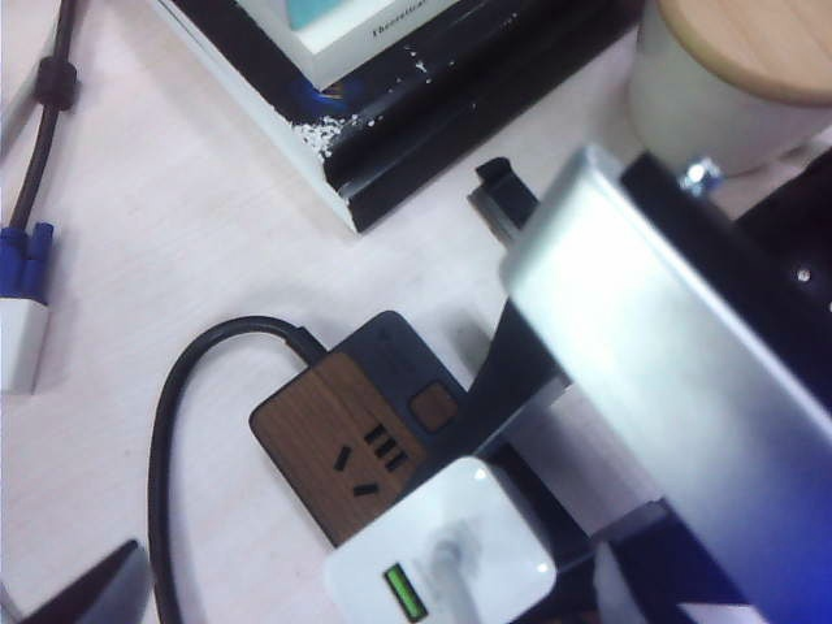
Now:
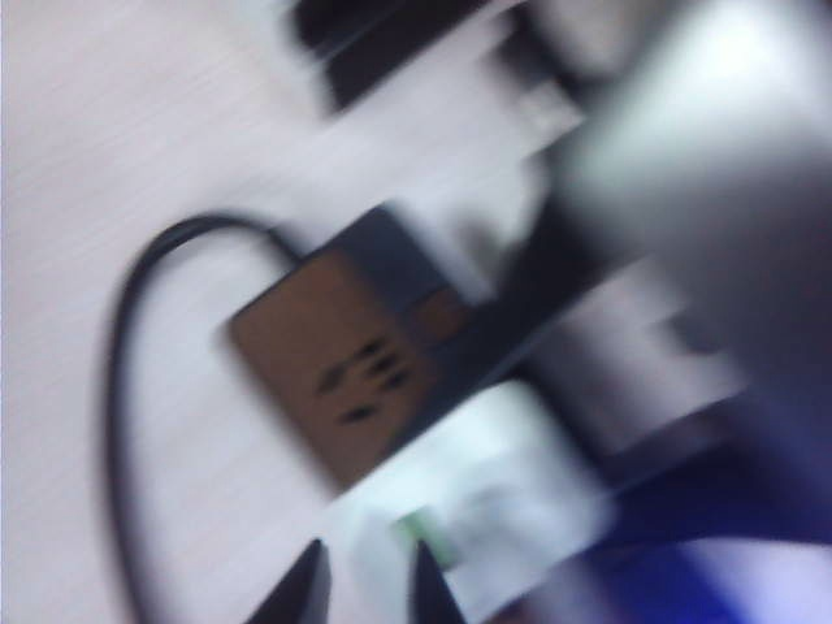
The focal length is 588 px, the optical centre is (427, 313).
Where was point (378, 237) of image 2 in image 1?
[386, 339]
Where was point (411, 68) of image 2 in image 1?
[420, 198]
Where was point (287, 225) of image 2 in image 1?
[314, 325]
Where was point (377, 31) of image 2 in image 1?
[391, 174]
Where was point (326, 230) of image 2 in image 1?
[345, 330]
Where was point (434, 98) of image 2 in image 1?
[438, 222]
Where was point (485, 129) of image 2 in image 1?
[480, 247]
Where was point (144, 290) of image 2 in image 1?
[194, 379]
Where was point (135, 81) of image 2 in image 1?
[197, 208]
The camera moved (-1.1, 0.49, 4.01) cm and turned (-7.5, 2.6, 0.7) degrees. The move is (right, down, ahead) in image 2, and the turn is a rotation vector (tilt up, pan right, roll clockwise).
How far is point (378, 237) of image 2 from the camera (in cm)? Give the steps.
Same point in image 1: (386, 339)
Lens distortion: small
With the camera's turn undone = (386, 339) rotated by (7.5, -2.6, -0.7) degrees = (359, 262)
Disparity in y = 262 − 237 = 25 px
Pixels from centre = 262 − 313 = -51 px
Depth = (focal length × move down − pixels from centre × move ahead) / disparity = (588 × 0.49 − (-51) × 4.01) / 25 = (288.12 − (-204.51)) / 25 = 492.63 / 25 = 19.7 cm
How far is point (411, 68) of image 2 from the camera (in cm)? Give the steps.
Same point in image 1: (420, 198)
Lens distortion: small
With the camera's turn undone = (420, 198) rotated by (7.5, -2.6, -0.7) degrees = (391, 115)
Disparity in y = 115 − 68 = 47 px
Pixels from centre = 115 − 313 = -198 px
Depth = (focal length × move down − pixels from centre × move ahead) / disparity = (588 × 0.49 − (-198) × 4.01) / 47 = (288.12 − (-793.98)) / 47 = 1082.1 / 47 = 23.0 cm
